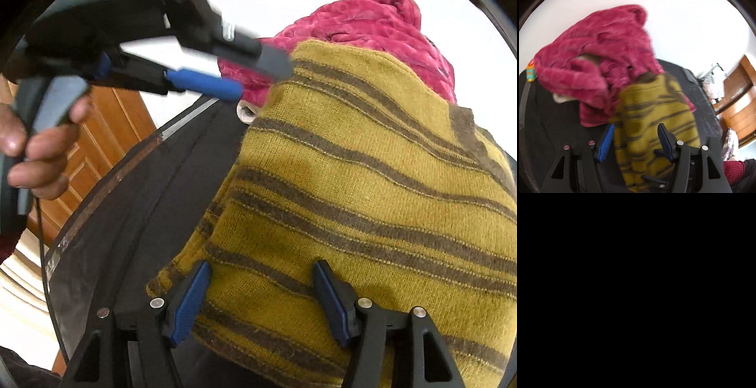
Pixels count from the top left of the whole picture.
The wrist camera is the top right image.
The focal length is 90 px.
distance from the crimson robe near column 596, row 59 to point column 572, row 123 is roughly 16.7 cm
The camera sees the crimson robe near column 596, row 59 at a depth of 18.2 cm.
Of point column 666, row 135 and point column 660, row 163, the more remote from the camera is point column 660, row 163.
